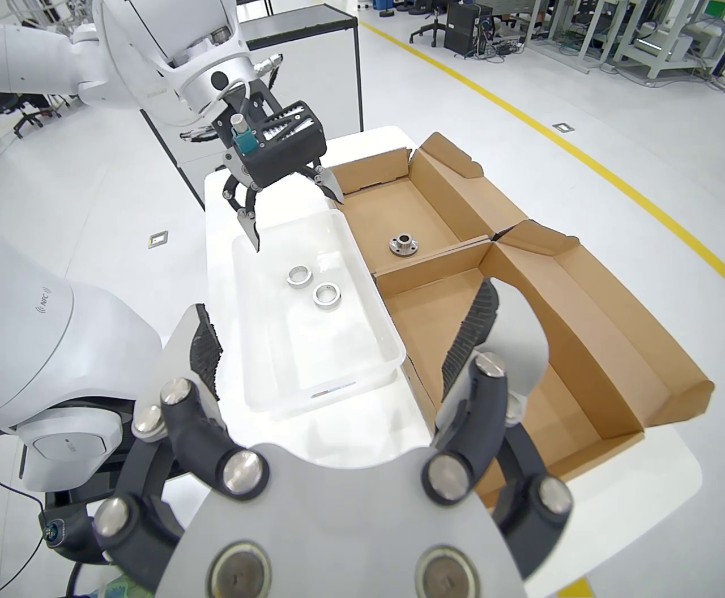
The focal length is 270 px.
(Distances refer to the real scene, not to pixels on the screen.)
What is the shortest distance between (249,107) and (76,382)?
0.41 metres

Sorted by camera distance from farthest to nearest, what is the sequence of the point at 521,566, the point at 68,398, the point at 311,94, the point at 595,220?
the point at 595,220
the point at 311,94
the point at 68,398
the point at 521,566

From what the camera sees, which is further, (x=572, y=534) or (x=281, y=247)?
(x=281, y=247)

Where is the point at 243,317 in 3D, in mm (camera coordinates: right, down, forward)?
(-151, 42, 383)

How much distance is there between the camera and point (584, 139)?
1.83 m

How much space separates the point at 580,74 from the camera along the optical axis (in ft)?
7.98

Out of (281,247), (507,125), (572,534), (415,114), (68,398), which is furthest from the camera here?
(415,114)

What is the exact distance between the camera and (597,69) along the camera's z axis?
2477 mm

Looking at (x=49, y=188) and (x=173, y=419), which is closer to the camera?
(x=173, y=419)

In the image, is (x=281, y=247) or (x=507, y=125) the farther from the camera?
(x=507, y=125)

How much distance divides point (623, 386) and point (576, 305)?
0.14 m

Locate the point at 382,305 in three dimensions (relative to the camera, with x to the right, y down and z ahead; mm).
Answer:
(41, 24, 367)

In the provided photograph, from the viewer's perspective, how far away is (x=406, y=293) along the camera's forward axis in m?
0.48

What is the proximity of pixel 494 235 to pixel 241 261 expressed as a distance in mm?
440

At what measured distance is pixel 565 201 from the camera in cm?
151.2

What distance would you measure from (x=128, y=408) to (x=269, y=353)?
0.25m

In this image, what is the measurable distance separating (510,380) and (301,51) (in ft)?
3.69

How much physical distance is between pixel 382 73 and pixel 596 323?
3.35 m

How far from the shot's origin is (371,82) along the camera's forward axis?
106.66 inches

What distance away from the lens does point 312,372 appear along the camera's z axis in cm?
42.3

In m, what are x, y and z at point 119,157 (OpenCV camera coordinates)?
(-1.964, -1.111, 2.245)

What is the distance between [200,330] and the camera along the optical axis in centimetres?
10.0

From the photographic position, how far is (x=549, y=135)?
74.40 inches
